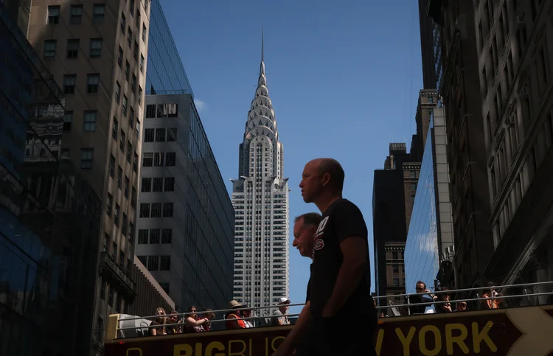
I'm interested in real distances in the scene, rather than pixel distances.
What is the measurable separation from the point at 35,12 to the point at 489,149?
143ft

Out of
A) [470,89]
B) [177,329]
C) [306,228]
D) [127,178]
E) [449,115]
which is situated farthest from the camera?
[127,178]

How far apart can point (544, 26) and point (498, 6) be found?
32.8 feet

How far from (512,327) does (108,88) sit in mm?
55415

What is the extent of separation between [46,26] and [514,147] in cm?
4613

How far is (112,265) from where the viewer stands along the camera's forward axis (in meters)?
65.4

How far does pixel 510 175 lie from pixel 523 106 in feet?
13.8

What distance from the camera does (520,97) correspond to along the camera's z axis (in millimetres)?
37156

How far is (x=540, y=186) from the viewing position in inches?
1302

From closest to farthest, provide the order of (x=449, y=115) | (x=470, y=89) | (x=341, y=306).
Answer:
1. (x=341, y=306)
2. (x=470, y=89)
3. (x=449, y=115)

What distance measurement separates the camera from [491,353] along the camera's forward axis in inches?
693

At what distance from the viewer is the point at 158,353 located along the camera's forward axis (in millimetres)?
18328

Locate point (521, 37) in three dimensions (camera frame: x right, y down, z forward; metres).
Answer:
(11.44, -6.54, 37.25)

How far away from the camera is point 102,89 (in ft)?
224

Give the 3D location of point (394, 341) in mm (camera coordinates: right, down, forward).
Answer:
(2666, 3687, 17984)

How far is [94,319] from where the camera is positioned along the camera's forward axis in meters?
62.3

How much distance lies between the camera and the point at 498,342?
1766 centimetres

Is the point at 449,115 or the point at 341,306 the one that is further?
the point at 449,115

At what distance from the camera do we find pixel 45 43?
2758 inches

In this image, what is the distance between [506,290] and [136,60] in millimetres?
51545

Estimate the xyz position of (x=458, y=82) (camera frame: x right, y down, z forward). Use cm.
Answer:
(1257, -655, 5500)

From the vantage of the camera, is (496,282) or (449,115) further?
(449,115)

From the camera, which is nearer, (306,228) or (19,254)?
(306,228)
